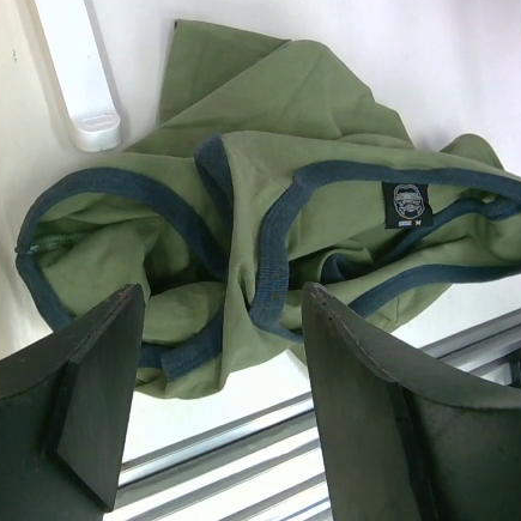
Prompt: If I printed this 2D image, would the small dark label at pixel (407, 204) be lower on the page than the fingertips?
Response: No.

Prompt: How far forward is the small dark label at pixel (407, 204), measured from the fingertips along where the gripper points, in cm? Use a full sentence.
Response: The along-axis distance from the fingertips to the small dark label at pixel (407, 204) works out to 15 cm.

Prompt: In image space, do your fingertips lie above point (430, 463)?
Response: Yes.

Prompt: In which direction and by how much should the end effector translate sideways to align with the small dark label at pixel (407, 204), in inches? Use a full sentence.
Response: The left/right displacement of the small dark label at pixel (407, 204) relative to the tool tip is 5 in to the right.

